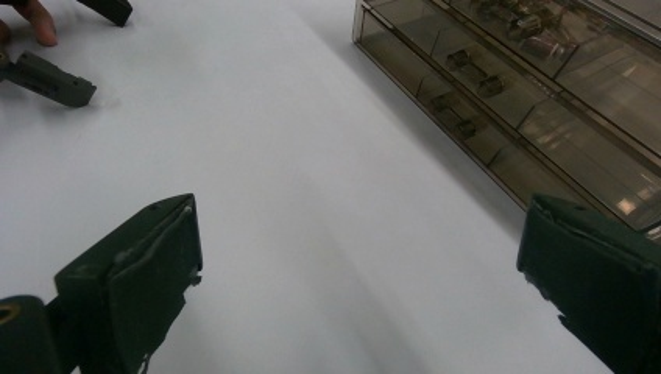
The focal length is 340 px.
Could you estimate how far the point at (169, 270) is from the camera, in centimeters?
Answer:
7.4 cm
Could you estimate how far the point at (258, 88) is from the camera, in centimeters?
Answer:
25.2 cm
Could you estimate how far the point at (448, 161) is from the camera, in centimeters?
Answer:
22.1 cm
Could you estimate how far the point at (532, 59) is from the camera, in centimeters?
Answer:
16.2 cm
Could you estimate how far the point at (325, 279) is from the camera, in centimeters?
Answer:
17.7 cm
Could you estimate how far the point at (490, 204) is from the camera, in centimeters?
Answer:
20.5 cm
